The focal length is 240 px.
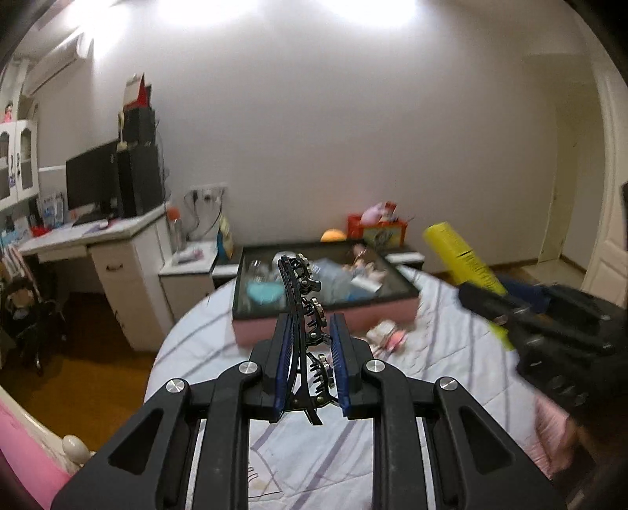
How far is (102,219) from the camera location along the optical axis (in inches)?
39.67

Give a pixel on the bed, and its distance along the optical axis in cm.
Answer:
[431,353], 29.0 cm

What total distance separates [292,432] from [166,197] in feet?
4.921

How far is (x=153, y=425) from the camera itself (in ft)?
0.159

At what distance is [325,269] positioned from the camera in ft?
1.094

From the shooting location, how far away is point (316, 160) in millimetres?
1354

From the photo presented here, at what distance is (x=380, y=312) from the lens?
1.105ft

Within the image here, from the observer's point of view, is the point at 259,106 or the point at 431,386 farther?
the point at 259,106

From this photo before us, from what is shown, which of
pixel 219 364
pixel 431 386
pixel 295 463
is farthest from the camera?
pixel 219 364

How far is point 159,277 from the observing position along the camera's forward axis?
1.085m

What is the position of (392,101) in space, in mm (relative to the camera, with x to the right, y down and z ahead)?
(542, -1010, 1252)

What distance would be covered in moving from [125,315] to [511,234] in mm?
3245

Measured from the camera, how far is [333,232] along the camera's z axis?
4.272 feet

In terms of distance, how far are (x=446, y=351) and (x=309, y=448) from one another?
9.00 inches

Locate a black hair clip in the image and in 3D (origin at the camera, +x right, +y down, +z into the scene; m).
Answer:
(304, 310), at (-0.002, 0.026, 0.121)

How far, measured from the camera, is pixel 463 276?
0.426 ft

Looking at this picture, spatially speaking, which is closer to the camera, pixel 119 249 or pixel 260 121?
pixel 119 249

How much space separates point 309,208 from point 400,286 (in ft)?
3.744

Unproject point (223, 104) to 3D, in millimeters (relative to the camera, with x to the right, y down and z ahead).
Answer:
(-489, -884, 1126)
